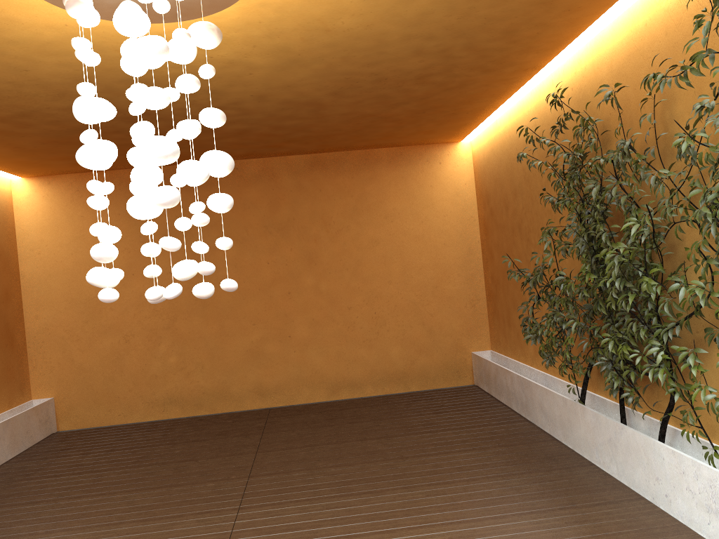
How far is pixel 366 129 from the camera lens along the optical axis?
257 inches

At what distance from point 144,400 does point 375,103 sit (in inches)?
175

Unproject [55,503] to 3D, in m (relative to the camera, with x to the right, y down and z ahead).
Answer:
(-2.29, 1.76, 4.68)

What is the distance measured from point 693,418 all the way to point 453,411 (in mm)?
3253

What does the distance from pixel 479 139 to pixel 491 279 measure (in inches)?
65.5

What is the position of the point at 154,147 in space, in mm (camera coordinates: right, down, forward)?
(-797, -474, 2425)

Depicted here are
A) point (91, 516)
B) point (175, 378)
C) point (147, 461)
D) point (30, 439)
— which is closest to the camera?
point (91, 516)

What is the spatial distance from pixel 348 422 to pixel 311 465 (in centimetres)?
133

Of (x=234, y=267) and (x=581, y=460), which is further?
(x=234, y=267)

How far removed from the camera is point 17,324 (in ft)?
23.3

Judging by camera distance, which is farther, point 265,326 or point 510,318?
point 265,326

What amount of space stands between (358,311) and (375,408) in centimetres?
126

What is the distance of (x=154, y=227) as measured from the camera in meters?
2.80

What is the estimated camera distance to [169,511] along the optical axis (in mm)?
4287

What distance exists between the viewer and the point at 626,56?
12.9 ft

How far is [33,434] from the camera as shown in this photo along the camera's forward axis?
6.70 m

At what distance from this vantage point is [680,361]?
123 inches

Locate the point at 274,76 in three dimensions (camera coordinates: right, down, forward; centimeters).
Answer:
(-62, -140, 452)

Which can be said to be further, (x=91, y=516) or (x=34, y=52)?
(x=91, y=516)

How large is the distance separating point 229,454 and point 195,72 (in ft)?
10.7

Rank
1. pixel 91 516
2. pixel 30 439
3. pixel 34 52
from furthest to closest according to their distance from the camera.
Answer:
1. pixel 30 439
2. pixel 91 516
3. pixel 34 52

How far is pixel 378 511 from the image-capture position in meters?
3.92

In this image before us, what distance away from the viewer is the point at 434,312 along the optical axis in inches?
301
